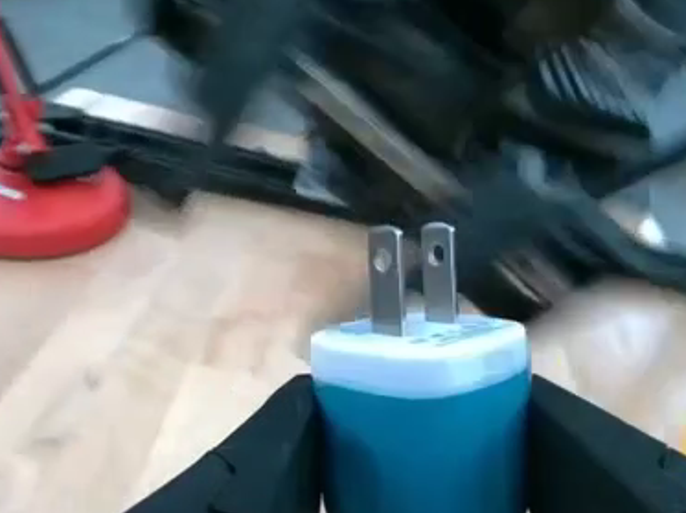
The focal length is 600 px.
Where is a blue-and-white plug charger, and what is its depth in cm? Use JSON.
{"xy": [422, 374], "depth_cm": 8.3}
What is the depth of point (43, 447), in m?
0.324
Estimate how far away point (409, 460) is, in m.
0.084
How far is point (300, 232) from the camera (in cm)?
55.4
